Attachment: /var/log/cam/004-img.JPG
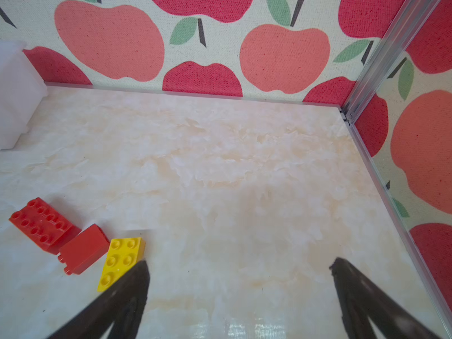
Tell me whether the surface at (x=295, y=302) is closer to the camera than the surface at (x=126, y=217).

yep

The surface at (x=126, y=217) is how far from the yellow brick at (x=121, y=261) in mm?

approximately 60 millimeters

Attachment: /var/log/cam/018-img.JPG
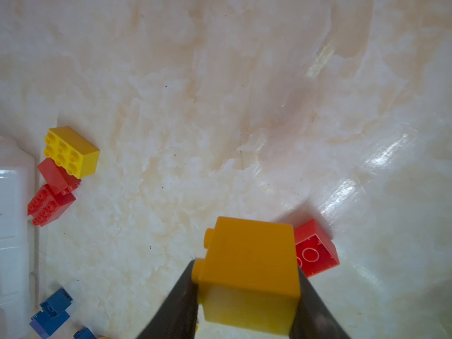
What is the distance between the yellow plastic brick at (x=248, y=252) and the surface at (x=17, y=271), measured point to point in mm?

approximately 406 millimeters

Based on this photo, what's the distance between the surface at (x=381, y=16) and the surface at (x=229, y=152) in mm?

approximately 137 millimeters

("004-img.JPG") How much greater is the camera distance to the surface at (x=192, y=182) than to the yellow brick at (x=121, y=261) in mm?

approximately 83 millimeters

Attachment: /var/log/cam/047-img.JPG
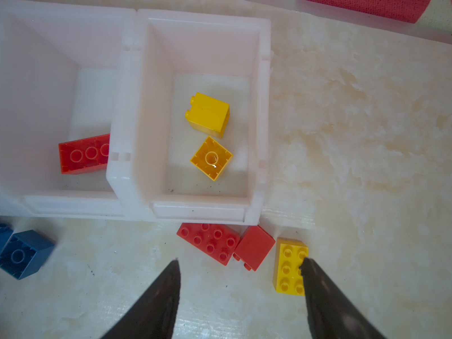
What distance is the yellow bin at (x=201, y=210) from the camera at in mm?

approximately 192 millimeters

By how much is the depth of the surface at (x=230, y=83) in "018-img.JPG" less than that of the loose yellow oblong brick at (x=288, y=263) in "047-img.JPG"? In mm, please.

52 millimeters

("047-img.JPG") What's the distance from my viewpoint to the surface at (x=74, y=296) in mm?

approximately 231 millimeters

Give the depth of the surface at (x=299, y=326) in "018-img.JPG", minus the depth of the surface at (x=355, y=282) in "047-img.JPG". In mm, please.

-149 millimeters

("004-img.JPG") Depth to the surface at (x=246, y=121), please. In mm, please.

approximately 380 millimeters

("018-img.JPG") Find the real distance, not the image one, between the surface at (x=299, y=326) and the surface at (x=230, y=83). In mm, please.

approximately 150 millimeters

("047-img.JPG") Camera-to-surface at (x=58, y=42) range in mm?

approximately 209 millimeters

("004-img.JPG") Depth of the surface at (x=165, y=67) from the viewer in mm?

approximately 415 millimeters

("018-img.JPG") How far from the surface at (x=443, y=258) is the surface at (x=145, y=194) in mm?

approximately 278 millimeters

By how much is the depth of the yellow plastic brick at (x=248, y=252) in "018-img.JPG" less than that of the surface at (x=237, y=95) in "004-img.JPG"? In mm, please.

362 millimeters

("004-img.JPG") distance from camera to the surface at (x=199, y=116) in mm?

approximately 380 millimeters

